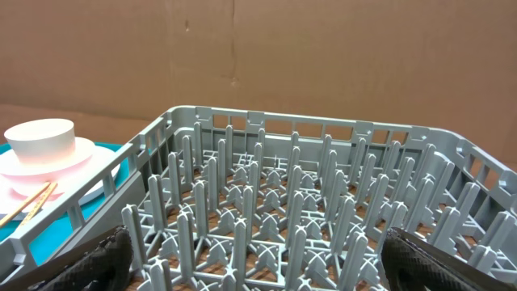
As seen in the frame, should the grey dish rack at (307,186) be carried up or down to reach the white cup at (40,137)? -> up
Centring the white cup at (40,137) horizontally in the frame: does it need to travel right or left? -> right
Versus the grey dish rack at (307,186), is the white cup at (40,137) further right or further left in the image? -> left
